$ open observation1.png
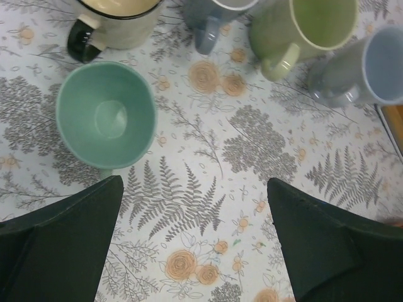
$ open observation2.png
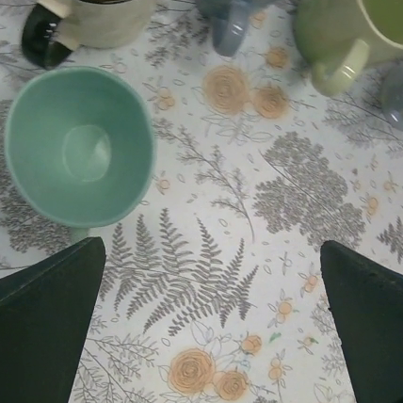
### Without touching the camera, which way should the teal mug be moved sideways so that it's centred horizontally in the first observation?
Right.

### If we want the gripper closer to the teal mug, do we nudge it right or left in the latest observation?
Left.

